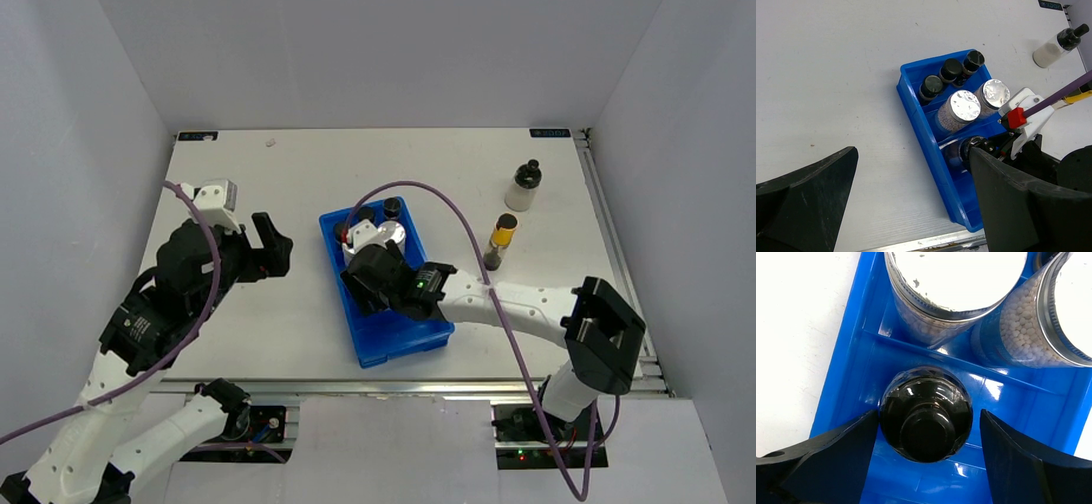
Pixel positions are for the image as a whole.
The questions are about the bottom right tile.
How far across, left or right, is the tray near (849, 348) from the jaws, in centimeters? The side offset from the fingertips to the tray near (849, 348) works out to 5.4 cm left.
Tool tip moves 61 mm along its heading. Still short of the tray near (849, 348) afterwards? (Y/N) N
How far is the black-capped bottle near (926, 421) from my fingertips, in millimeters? Measured at the fingertips, my distance to the black-capped bottle near (926, 421) is 50 mm.
